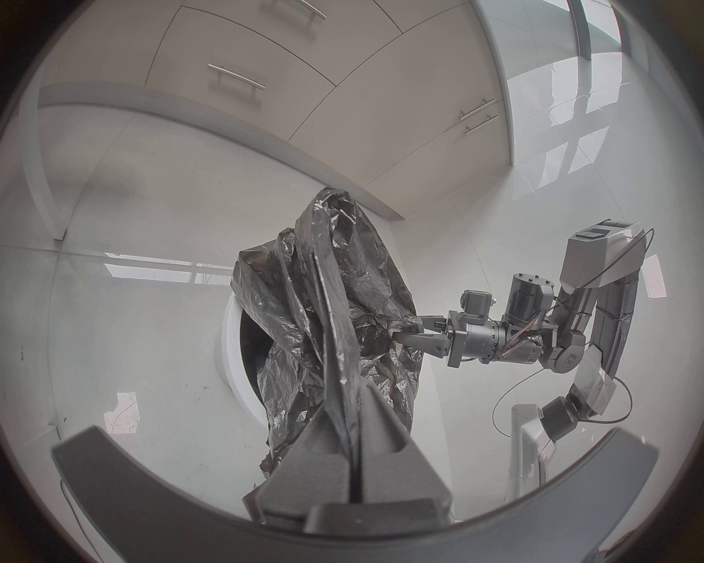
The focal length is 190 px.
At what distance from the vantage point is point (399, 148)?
596 mm

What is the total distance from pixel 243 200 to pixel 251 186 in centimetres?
6.8

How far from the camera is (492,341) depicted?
0.21 meters

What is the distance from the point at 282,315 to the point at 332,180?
0.80 metres

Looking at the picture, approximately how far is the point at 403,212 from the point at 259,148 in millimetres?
776

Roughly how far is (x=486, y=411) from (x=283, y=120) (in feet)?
4.52

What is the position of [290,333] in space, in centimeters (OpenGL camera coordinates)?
(-3.4, -2.9, -10.2)

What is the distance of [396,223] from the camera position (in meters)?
1.12

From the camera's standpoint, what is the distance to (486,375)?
700 millimetres

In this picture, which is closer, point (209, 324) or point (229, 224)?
point (209, 324)

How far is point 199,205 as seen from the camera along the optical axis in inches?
13.72

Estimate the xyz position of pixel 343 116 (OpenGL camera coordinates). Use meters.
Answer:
(-0.027, 0.487, -0.449)

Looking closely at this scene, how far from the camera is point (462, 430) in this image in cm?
71.5

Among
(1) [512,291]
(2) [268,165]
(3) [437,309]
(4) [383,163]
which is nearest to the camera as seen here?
(1) [512,291]

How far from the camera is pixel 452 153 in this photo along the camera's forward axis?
2.070ft

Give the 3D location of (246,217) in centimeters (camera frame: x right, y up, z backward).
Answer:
(-27.3, 16.6, -43.8)

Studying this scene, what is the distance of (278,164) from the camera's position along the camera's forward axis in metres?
0.59

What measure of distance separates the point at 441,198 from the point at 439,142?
1.269 feet

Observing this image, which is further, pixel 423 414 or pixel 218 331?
pixel 423 414

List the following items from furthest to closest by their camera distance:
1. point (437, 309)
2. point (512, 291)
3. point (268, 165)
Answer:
point (437, 309)
point (268, 165)
point (512, 291)

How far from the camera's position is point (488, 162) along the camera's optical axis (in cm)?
68.3

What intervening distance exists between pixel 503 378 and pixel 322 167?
118.8cm
